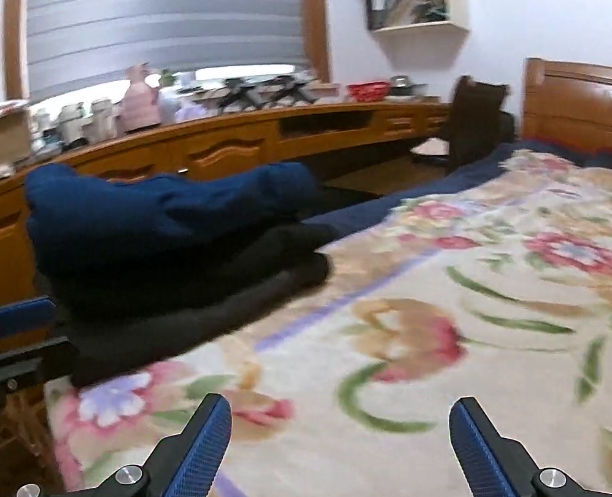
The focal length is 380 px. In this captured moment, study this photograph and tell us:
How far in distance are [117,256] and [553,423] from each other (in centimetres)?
43.8

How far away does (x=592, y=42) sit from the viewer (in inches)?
49.88

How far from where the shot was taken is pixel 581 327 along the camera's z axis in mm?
365

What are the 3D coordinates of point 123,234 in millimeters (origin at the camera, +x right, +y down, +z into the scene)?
(-176, -19, 337)

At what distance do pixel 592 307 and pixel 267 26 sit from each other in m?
1.818

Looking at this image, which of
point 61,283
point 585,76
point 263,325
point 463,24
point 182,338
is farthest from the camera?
point 463,24

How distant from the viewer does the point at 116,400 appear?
32.5cm

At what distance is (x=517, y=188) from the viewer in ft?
3.292

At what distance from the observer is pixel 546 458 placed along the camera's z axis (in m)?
0.218

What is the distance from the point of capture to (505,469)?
2.61 inches

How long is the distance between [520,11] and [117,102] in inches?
77.36

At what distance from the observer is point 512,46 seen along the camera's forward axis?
1609mm

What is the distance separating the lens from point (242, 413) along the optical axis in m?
0.301

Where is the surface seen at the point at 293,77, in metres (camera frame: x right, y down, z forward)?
(-0.066, -0.726, 1.488)

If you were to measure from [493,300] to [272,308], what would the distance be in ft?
0.948

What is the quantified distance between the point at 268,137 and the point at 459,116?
2.155ft

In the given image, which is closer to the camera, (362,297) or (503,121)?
(362,297)

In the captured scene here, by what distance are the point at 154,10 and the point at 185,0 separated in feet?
0.493

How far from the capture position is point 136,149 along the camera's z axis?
944mm

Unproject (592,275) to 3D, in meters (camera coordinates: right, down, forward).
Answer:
(0.459, 0.027, 0.481)

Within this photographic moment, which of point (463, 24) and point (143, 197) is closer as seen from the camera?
point (143, 197)

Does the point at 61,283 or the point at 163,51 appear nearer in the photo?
the point at 61,283

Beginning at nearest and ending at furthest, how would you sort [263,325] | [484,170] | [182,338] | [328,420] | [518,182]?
[328,420]
[182,338]
[263,325]
[518,182]
[484,170]
